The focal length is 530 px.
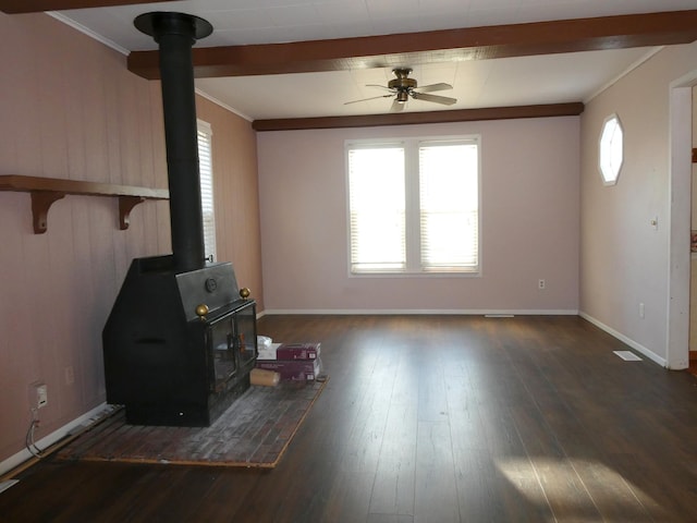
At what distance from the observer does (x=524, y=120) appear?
21.6 feet

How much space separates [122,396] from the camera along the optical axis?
327 centimetres

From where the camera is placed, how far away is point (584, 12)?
3361 mm

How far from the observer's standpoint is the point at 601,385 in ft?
12.8

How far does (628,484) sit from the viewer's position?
2.48m

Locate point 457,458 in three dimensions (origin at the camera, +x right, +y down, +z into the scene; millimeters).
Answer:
(579, 1040, 2801)

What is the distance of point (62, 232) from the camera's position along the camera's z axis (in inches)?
126

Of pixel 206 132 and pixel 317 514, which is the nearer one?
pixel 317 514

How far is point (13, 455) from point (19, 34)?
228 cm

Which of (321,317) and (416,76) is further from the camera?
(321,317)

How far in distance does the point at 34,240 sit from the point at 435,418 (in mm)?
2590

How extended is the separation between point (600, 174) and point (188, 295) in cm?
462

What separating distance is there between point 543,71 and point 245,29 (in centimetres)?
282

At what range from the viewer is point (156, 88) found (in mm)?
4312

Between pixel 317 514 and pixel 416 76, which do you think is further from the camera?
pixel 416 76

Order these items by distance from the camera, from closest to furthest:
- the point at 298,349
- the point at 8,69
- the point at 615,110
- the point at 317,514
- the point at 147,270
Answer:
the point at 317,514, the point at 8,69, the point at 147,270, the point at 298,349, the point at 615,110

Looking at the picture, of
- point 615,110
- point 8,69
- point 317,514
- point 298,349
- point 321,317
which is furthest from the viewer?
point 321,317

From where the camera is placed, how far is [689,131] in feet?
13.2

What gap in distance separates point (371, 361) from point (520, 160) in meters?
3.46

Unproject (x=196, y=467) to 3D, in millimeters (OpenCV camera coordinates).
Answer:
(-795, 1080, 2771)

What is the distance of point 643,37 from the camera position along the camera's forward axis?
3.49m

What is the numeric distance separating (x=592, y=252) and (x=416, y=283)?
213 cm

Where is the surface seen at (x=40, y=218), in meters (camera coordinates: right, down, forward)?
(-1.70, -0.24, 2.93)
